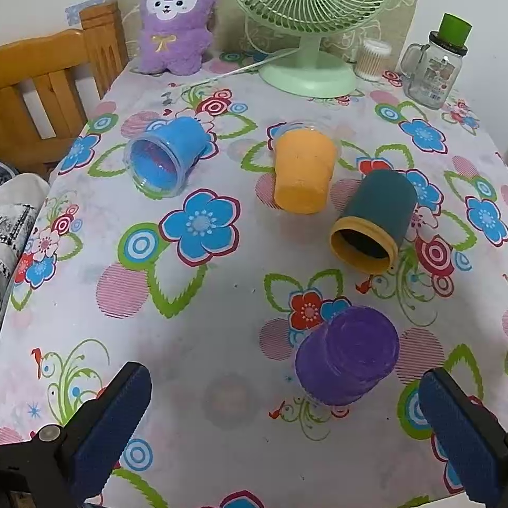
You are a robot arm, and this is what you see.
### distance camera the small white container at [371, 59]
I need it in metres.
0.485 m

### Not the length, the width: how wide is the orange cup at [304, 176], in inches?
2.4 in

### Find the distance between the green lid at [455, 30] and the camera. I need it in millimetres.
367 mm

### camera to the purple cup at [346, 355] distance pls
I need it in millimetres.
200 mm

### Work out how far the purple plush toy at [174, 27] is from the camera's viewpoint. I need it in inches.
15.6 in

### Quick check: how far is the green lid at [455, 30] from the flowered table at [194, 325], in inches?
23.2 in

